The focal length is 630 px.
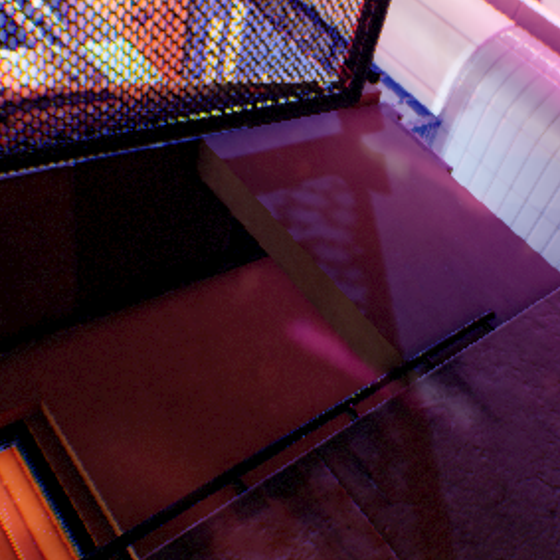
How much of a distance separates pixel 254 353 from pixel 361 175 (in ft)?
4.47

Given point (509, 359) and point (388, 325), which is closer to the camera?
point (509, 359)

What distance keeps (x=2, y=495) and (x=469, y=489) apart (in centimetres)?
262

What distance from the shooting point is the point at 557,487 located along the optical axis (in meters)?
2.38

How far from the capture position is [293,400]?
13.3 feet

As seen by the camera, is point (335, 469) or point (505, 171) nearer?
point (335, 469)

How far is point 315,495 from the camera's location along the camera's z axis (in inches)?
87.7

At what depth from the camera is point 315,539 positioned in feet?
6.98

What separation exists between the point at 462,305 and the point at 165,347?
1.93 metres

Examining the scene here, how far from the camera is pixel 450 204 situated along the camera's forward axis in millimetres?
3710

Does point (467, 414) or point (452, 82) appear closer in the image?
point (467, 414)

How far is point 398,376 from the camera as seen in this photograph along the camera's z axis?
2.71 m

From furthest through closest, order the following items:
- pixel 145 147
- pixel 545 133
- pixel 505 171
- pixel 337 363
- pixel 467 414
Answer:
1. pixel 505 171
2. pixel 545 133
3. pixel 337 363
4. pixel 145 147
5. pixel 467 414

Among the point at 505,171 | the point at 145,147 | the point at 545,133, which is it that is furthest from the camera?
the point at 505,171

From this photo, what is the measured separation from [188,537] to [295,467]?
0.41 metres

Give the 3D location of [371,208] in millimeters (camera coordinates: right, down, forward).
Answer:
(529, -404, 3537)

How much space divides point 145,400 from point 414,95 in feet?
20.8

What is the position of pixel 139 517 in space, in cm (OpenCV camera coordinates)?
(-67, 120, 345)

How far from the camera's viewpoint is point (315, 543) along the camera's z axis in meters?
2.12

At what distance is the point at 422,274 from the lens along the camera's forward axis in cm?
325

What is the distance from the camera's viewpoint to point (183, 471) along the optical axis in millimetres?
3642

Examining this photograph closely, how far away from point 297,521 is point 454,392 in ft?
2.86

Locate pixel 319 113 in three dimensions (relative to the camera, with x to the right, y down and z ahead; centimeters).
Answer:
(28, -107, 409)
